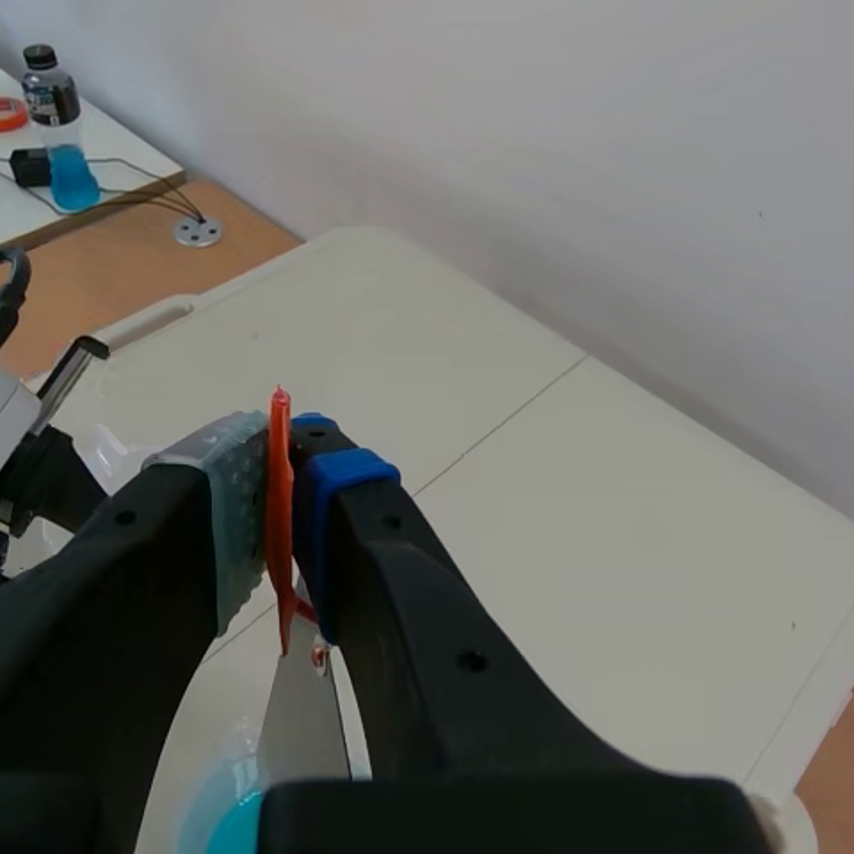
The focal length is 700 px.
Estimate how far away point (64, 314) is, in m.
0.917
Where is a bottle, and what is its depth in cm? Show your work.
Location: (48, 88)
Edge pixels: (40, 45), (76, 208)
Apparent size = sqrt((76 - 40)^2 + (208 - 45)^2) = 167 px
Physical size: about 22.5 cm
Distance from the camera = focal length * physical size / apparent size = 700 * 22.5 / 167 = 94.3 cm
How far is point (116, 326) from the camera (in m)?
0.603
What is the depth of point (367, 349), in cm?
58.7
